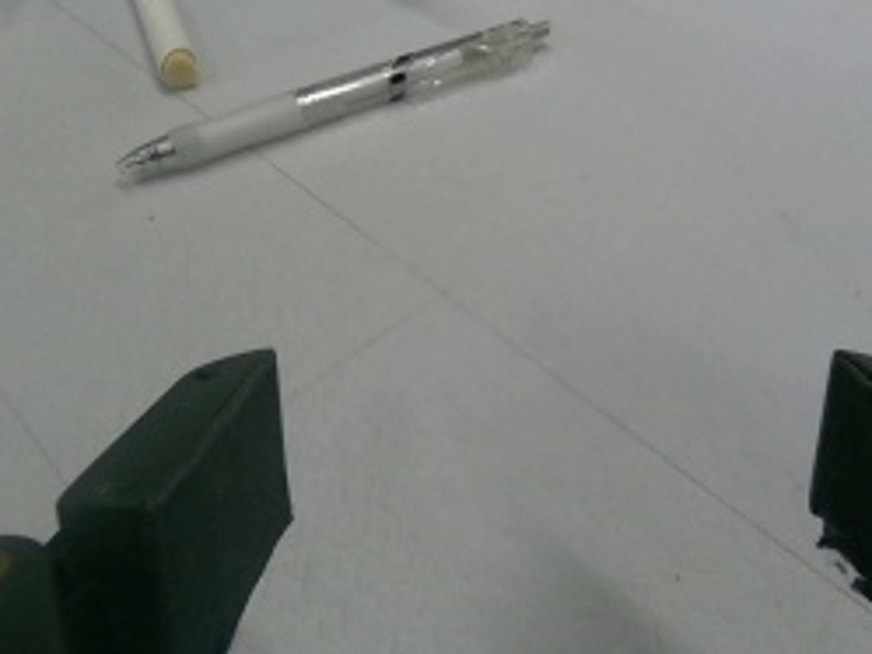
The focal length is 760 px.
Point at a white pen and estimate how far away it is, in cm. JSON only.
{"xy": [492, 50], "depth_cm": 25.3}
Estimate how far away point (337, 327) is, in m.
0.183
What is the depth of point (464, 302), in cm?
18.8
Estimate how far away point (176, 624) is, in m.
0.067
